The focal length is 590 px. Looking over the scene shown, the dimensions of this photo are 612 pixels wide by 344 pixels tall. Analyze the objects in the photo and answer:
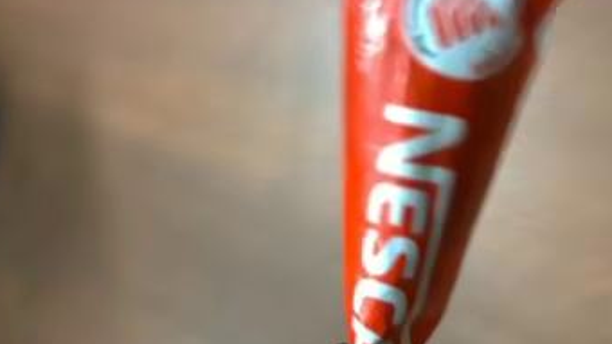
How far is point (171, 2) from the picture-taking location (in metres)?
0.331

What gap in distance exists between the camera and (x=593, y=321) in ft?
0.577

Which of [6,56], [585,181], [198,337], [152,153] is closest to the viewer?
[585,181]

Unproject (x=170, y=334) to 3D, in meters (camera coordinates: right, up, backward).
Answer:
(-0.065, -0.079, -0.298)

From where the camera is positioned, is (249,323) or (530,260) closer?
(530,260)

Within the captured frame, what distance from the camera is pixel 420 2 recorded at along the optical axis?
5.9cm

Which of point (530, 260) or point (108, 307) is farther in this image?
point (108, 307)

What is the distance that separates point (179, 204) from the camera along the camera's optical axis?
307 mm

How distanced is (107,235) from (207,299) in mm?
89

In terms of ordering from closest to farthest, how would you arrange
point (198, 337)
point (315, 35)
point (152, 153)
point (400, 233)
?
point (400, 233) < point (315, 35) < point (198, 337) < point (152, 153)

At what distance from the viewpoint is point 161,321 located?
0.304m

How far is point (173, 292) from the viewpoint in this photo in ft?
0.984

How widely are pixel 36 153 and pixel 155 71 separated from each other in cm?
12.1

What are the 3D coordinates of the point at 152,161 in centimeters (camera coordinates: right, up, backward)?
(-8.1, 0.6, -32.4)

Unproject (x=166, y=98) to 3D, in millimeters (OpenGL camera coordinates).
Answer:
(-74, 40, -324)

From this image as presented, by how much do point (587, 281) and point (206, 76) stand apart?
20.8 centimetres

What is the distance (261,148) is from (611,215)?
15.5 centimetres

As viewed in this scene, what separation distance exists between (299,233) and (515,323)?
0.327 feet

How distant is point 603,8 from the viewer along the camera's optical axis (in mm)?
184

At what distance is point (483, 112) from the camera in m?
0.060

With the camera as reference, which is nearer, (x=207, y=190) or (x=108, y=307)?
(x=207, y=190)

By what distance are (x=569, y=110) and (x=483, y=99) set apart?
0.484 ft

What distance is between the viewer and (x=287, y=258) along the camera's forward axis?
258 mm
